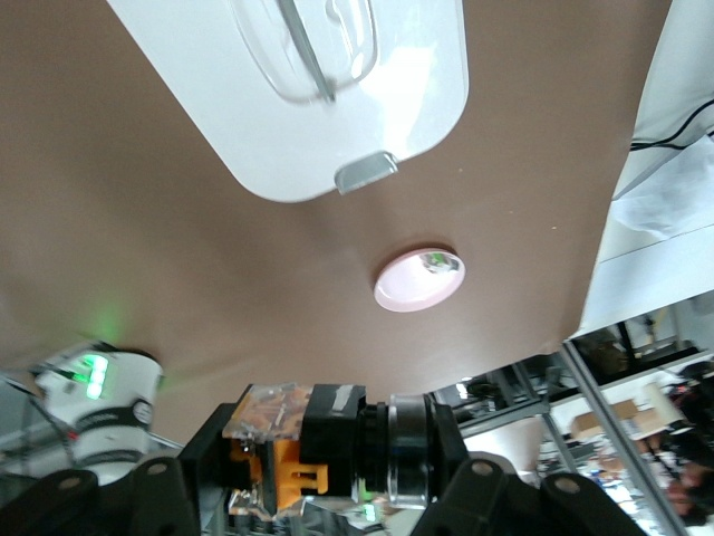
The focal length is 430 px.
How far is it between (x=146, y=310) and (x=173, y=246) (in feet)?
0.56

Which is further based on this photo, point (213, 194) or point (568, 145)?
point (568, 145)

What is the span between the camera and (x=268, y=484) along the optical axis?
0.416ft

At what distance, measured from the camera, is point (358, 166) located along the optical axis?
43.2 cm

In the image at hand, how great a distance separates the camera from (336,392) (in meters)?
0.15

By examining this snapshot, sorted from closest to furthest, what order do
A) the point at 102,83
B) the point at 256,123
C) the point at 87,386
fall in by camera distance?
the point at 256,123, the point at 102,83, the point at 87,386

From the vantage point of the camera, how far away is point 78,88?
0.46 metres

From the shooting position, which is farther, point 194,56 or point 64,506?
point 194,56

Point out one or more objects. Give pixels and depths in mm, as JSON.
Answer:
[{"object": "switch", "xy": [279, 463], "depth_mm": 126}]

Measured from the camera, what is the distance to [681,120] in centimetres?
71.1

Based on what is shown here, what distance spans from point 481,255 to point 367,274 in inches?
9.28

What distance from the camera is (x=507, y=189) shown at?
0.74 m

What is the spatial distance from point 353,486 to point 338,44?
322 millimetres

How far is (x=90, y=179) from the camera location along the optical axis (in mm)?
539

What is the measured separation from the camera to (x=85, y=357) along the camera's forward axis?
793mm

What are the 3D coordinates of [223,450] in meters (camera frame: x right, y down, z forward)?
(-0.043, 0.056, 0.135)

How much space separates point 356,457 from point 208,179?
528 mm

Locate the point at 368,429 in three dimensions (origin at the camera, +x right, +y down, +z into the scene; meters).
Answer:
(0.003, 0.048, 0.133)
